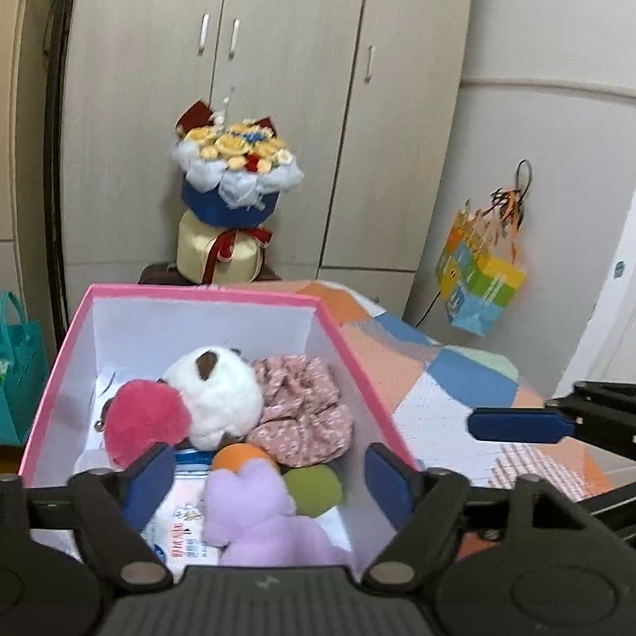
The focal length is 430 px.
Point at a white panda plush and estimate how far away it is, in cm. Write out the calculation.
Position in the image: (218, 393)
Edges: (194, 349), (237, 440)
Apparent span = √((237 − 194)² + (440 − 349)²) = 101 px
Physical span ≈ 7.2 cm
Depth = focal length × physical span ÷ apparent span = 430 × 7.2 ÷ 101 = 30.7 cm
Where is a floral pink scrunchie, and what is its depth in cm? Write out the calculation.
Position in the image: (306, 407)
Edges: (263, 409), (352, 416)
Apparent span = √((352 − 263)² + (416 − 409)²) = 89 px
Physical span ≈ 6.4 cm
Depth = focal length × physical span ÷ apparent span = 430 × 6.4 ÷ 89 = 30.9 cm
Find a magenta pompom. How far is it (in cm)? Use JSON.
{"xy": [147, 418], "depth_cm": 24.9}
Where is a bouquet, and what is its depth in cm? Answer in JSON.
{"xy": [238, 165], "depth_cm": 72.8}
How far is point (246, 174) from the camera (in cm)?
73.4
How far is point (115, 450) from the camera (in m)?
0.24
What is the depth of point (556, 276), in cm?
73.9
